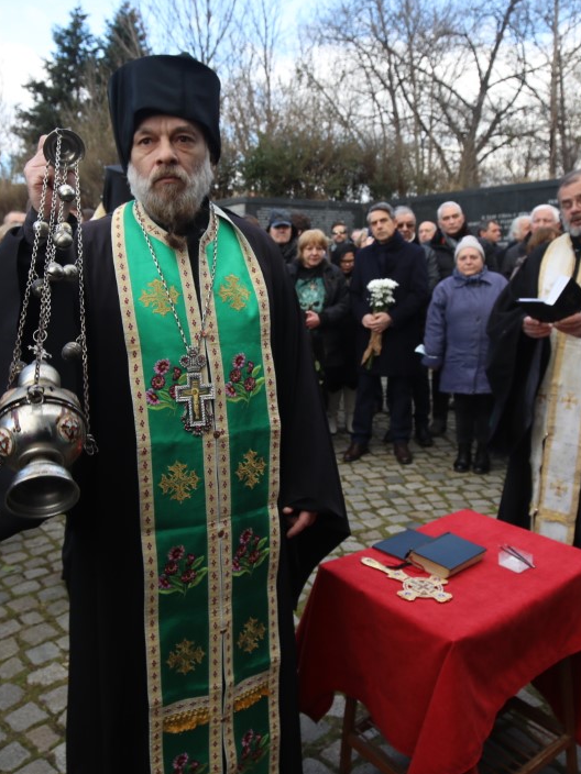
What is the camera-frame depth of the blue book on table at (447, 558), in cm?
237.1
